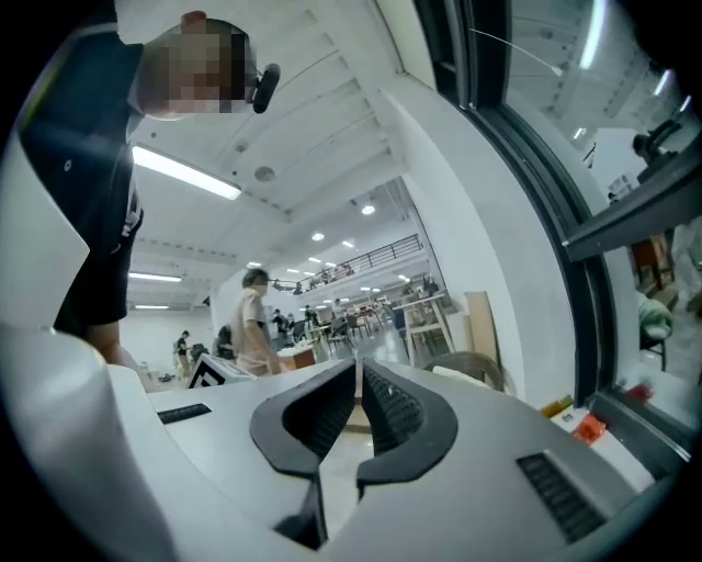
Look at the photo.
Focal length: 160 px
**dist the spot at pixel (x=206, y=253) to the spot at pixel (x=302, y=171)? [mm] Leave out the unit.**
2570

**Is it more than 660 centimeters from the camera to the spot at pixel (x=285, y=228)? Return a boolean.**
False

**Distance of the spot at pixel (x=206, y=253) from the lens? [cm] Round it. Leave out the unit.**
263

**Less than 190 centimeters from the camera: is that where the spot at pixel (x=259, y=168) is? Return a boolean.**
True

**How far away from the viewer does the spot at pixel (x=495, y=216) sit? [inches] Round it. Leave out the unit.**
19

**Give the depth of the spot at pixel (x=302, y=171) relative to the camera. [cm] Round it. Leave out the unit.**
180

